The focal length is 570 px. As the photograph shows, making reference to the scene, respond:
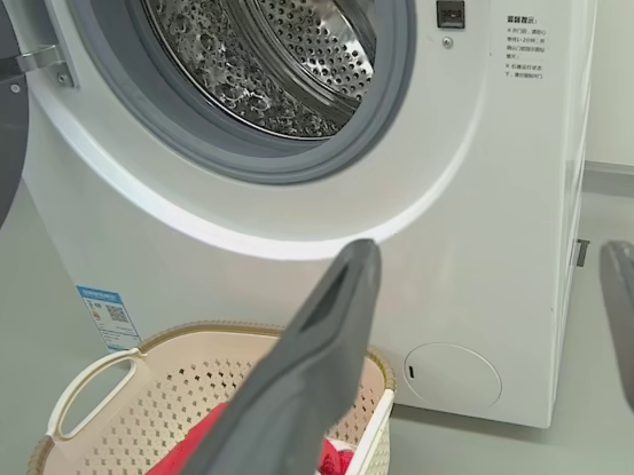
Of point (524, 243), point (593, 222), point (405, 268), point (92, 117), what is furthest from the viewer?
point (593, 222)

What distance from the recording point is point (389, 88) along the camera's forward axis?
1.477 ft

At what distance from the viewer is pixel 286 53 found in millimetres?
876

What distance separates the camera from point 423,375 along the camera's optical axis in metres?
0.601

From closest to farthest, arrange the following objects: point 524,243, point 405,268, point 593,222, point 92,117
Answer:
point 524,243
point 405,268
point 92,117
point 593,222

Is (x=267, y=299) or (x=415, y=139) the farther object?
(x=267, y=299)

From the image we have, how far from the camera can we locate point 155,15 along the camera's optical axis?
613mm

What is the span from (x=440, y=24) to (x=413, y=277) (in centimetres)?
23.4

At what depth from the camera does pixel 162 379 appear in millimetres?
650

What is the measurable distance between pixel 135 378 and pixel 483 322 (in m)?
0.348

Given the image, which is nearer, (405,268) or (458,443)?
(405,268)

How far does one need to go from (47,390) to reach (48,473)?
1.046 feet

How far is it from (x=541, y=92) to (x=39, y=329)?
826 millimetres

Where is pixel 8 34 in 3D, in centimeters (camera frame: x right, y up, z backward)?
(-25.7, 17.4, -54.4)

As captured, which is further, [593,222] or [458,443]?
[593,222]

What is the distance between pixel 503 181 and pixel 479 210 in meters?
0.036

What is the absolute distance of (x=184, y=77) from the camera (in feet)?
2.055

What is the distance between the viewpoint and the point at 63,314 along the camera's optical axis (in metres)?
0.969

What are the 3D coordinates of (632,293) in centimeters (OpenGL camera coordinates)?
(4.8, -0.9, -7.9)

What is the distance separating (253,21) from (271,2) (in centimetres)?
3.7

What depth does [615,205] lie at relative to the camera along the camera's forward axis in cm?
98.1

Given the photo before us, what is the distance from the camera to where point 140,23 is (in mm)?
592

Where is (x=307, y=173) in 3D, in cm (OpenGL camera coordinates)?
(-0.7, 5.8, -53.1)
